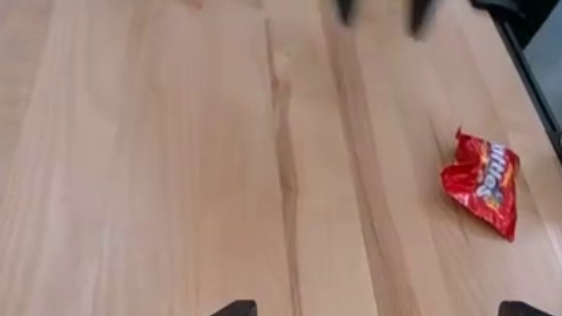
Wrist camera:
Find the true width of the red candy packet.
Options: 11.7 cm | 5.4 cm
5.4 cm
